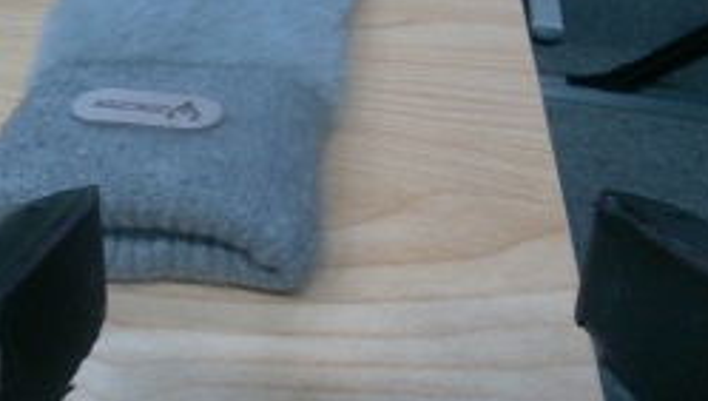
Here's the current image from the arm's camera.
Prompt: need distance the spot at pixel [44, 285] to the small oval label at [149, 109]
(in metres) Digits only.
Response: 0.084

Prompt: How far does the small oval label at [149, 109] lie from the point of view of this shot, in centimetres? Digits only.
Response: 14.7

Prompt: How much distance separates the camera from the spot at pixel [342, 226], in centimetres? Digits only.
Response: 16.7

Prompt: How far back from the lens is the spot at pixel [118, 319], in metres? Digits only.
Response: 0.138

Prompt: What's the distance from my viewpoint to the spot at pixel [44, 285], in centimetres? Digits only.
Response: 7.2

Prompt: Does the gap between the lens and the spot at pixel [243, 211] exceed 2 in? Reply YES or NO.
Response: YES

